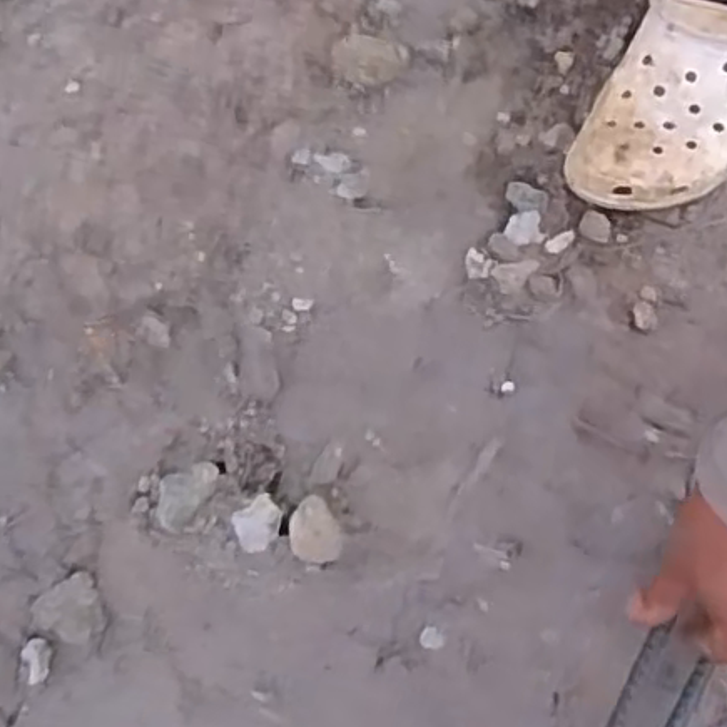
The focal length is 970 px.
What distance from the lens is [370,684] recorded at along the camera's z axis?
0.585 metres

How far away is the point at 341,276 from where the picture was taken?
0.722 metres

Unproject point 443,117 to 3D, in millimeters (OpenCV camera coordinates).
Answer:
(65, -195, 765)

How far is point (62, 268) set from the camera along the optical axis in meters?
0.712

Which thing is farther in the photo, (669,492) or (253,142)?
(253,142)

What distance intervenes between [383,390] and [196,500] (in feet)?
0.479

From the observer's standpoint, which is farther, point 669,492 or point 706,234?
point 706,234

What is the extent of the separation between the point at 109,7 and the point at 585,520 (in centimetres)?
54.9

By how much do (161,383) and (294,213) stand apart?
168mm

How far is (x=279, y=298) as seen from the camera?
72.7 cm

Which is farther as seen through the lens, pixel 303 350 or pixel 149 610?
pixel 303 350

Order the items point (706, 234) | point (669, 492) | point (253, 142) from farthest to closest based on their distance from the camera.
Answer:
point (253, 142), point (706, 234), point (669, 492)

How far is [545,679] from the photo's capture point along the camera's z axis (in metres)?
0.567

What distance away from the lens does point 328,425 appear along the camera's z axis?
67.2 cm

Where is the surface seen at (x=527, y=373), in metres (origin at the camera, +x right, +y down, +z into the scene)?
(0.112, 0.007, 0.651)

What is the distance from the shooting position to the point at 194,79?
75.6 cm

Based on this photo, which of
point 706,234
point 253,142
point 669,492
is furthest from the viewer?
point 253,142

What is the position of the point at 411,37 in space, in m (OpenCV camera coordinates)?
(0.041, -0.268, 0.796)

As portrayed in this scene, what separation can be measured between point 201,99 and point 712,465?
48.7 centimetres

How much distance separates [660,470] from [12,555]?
1.391 ft

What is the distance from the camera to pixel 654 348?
650 mm

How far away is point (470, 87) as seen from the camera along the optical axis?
77.1cm

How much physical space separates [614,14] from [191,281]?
389mm
